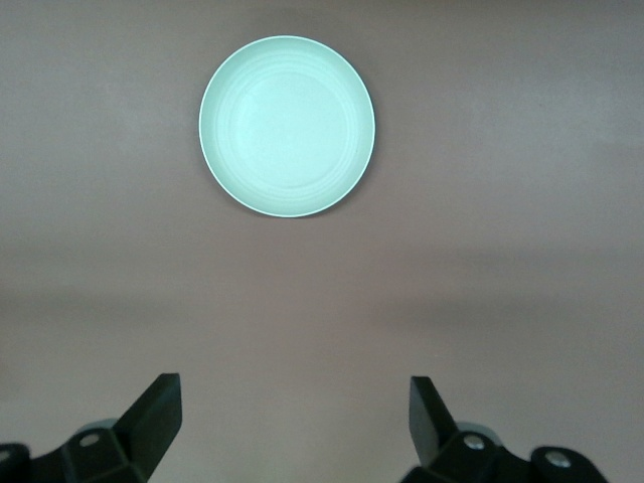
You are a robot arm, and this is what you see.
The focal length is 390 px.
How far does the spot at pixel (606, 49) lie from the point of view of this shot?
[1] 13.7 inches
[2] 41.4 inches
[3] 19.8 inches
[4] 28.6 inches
3
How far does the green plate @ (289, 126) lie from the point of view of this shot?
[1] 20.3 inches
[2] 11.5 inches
1
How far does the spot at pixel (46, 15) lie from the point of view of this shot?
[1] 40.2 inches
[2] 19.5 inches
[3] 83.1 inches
2
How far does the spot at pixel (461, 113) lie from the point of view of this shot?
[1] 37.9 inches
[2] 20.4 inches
2
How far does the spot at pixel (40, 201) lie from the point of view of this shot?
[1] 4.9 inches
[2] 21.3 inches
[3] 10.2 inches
2
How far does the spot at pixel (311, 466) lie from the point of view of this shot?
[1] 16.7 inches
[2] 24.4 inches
2
